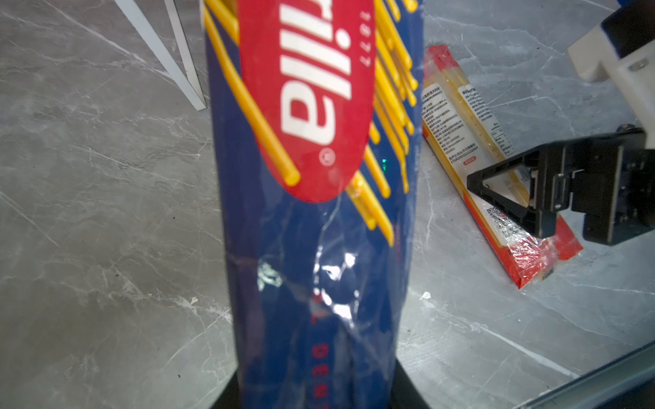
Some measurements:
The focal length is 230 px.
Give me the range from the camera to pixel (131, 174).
10.5 in.
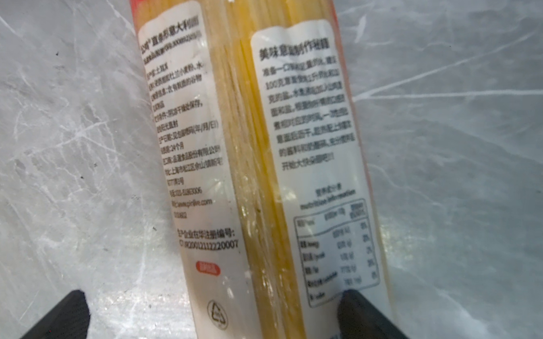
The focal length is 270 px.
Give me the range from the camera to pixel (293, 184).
3.9 in.
